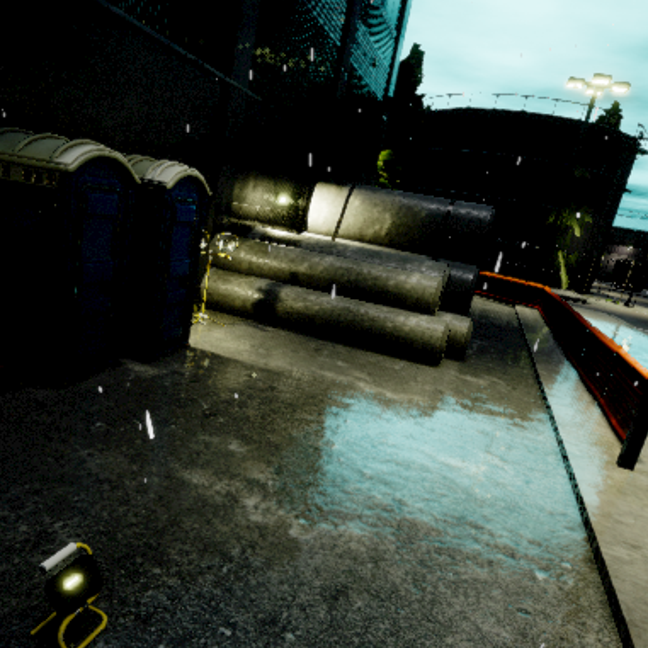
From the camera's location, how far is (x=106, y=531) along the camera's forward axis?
4055 mm

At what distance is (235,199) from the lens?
1480 centimetres

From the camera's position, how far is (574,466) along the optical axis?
7114 mm

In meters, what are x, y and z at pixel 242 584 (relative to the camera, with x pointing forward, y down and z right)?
(3.80, 1.92, -0.60)

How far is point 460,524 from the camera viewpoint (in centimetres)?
533

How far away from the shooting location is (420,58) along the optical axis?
46.9 meters

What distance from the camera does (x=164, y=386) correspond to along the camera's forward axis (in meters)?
7.41

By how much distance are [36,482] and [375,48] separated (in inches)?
940

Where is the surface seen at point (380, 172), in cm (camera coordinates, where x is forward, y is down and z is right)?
(4654, -1219, 442)

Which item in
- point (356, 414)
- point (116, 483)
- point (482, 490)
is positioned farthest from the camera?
point (356, 414)

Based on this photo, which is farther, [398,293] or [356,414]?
[398,293]

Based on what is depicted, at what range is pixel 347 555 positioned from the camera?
174 inches

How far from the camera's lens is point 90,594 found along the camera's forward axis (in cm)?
295

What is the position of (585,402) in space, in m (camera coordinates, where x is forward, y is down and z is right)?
(10.60, 1.53, 4.92)

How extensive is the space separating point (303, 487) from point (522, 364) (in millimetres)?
9721

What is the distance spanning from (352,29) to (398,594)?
797 inches

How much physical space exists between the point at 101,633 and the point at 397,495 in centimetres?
333

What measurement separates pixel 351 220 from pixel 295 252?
520 centimetres

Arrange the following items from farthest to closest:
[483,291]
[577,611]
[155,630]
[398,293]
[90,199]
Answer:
[483,291] > [398,293] > [90,199] > [577,611] > [155,630]

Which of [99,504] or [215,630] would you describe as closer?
[215,630]

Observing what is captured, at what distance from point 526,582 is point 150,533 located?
319 cm

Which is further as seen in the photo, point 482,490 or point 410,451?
point 410,451

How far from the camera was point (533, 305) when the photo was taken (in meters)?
25.9
